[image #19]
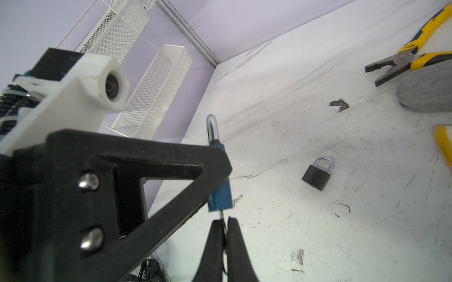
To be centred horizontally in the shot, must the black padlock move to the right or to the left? Left.
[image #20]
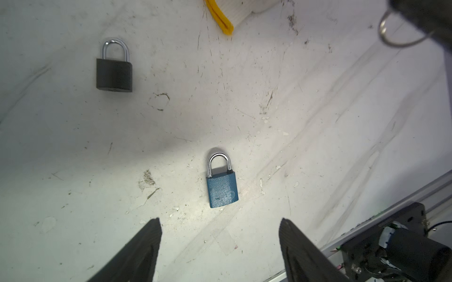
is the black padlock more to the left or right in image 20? Left.
